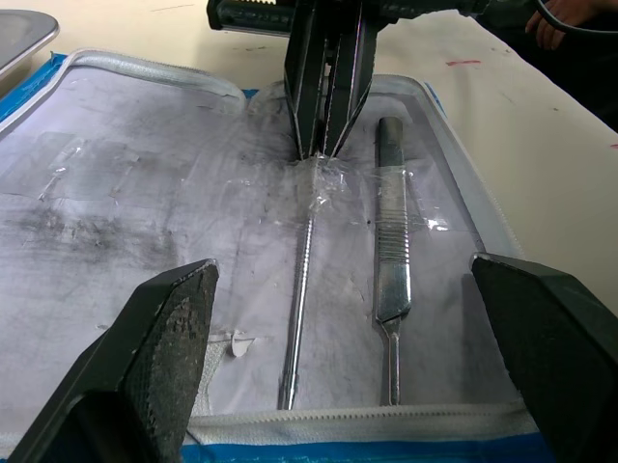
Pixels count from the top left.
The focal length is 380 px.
**what is distance of the spot at (522, 256) to the camera**
9.8 centimetres

**what is distance of the spot at (188, 95) to the camera**
15.4 centimetres

**what is distance of the spot at (228, 217) to the camera**
10.7 centimetres

**what is distance of the spot at (270, 184) to the camera**
11.5 centimetres

**what is distance of the spot at (302, 167) to the camera**
12.0 centimetres

